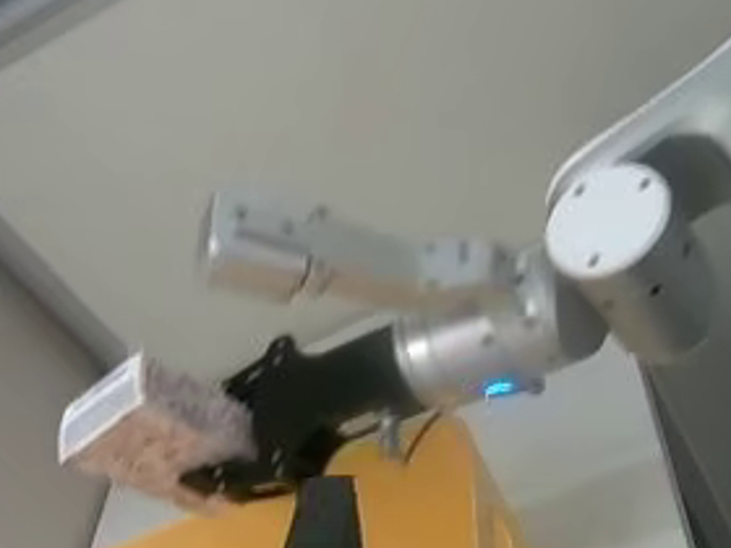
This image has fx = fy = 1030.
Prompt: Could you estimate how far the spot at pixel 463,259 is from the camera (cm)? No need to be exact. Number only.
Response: 47

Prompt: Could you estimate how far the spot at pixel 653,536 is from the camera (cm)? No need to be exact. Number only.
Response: 64

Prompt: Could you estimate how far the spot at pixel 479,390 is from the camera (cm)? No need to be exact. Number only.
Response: 50

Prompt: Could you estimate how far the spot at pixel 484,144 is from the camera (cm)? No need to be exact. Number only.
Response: 92

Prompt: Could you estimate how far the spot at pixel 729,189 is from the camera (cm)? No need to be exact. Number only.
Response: 45

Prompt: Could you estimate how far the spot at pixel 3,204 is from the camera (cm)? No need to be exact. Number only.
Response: 97

